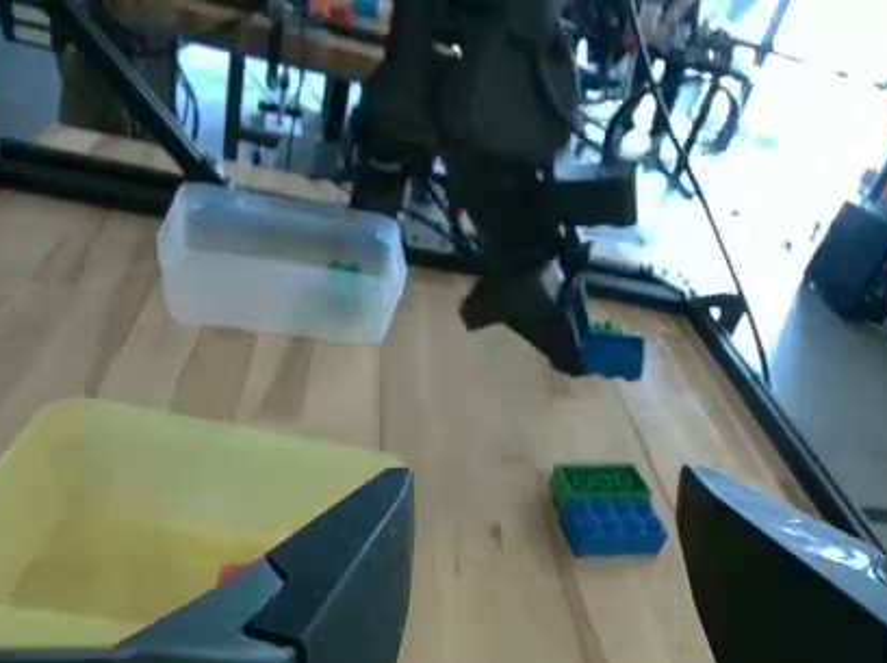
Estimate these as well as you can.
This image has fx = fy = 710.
| forward gripper travel left to the blue block at (610, 527) | 11.6 inches |
| pre-approach TCP alignment for the blue block at (610, 527) | 2.4 inches right; 7.3 inches down |
| the yellow tray at (133, 497) lateral position vs fingertips | 8.1 inches left |
| fingertip approach offset of the yellow tray at (133, 497) | 9.4 inches |
